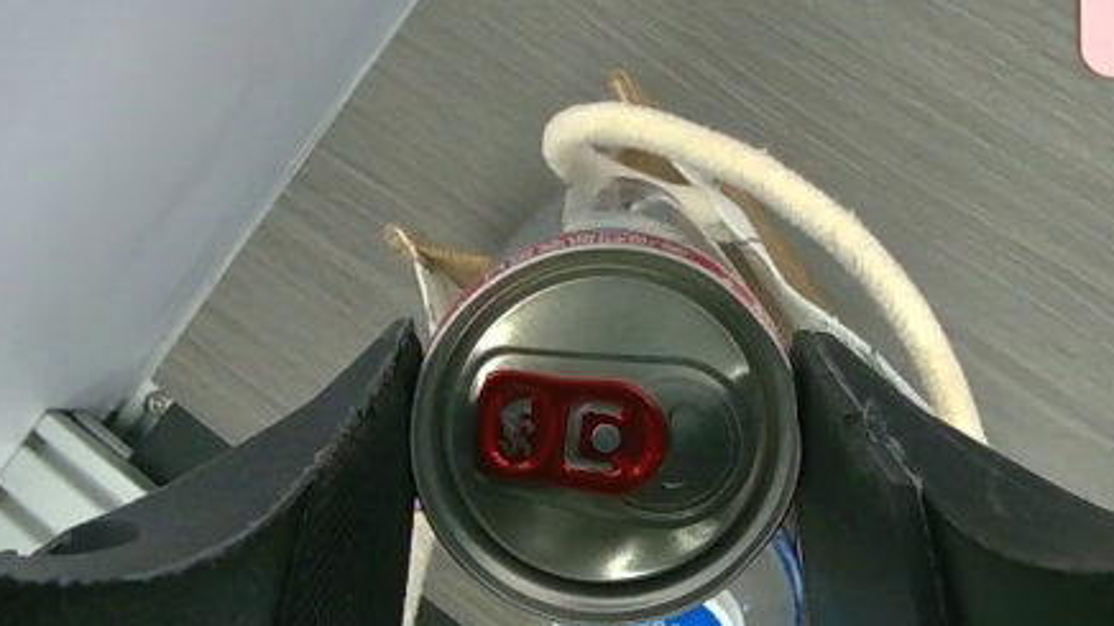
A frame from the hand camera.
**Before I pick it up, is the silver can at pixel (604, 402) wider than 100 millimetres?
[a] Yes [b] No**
b

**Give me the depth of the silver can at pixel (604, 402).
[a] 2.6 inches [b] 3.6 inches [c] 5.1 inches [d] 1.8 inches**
c

